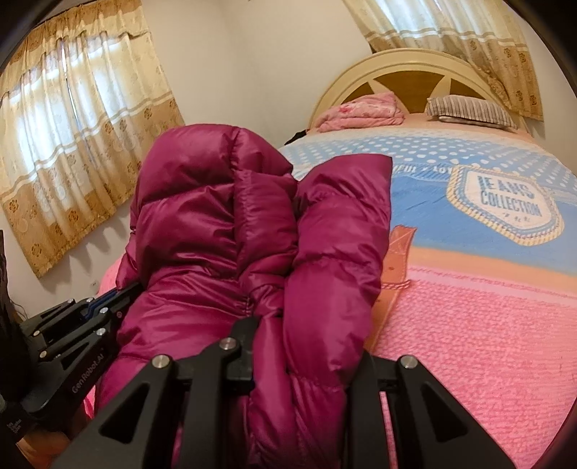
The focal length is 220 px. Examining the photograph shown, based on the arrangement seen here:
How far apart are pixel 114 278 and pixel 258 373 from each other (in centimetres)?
65.7

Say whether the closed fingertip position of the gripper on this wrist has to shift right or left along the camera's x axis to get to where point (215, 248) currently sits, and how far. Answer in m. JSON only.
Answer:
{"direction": "left", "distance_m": 0.041}

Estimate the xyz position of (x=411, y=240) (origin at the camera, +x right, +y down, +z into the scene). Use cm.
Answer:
(19.4, -0.8, 29.3)

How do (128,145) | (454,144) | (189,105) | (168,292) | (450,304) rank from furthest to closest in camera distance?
(189,105)
(128,145)
(454,144)
(450,304)
(168,292)

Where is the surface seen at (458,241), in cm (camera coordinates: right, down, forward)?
(26.4, -0.7, 25.4)

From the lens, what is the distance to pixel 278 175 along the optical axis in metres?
0.14

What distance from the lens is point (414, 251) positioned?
0.895 ft

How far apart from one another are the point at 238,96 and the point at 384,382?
229.6 centimetres

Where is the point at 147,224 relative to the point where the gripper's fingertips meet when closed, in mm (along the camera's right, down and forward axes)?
(-94, -51, 1)

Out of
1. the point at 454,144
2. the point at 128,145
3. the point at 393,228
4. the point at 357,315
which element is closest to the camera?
the point at 357,315

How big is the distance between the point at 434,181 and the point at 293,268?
1.577ft

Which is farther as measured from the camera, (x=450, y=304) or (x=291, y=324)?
(x=450, y=304)

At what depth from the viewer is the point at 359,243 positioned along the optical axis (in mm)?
88

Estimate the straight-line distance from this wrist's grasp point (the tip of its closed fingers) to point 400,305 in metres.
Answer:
0.16

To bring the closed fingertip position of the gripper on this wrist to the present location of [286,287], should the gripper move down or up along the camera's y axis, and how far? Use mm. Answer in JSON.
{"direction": "up", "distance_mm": 19}

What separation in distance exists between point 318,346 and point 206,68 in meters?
2.21

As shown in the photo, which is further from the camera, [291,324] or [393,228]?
[393,228]

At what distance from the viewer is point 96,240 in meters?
1.09

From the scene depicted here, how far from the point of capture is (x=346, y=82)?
4.468ft

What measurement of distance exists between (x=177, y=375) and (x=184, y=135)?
0.14 m

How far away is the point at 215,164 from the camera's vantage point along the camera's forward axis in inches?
4.96

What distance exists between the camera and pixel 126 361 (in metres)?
0.08

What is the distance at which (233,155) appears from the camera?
0.13 metres

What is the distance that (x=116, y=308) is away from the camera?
12.6 cm

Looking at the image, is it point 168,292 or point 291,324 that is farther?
point 168,292

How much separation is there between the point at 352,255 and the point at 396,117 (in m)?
1.39

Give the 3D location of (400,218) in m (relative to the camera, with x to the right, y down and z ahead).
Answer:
(0.205, -0.047, 0.342)
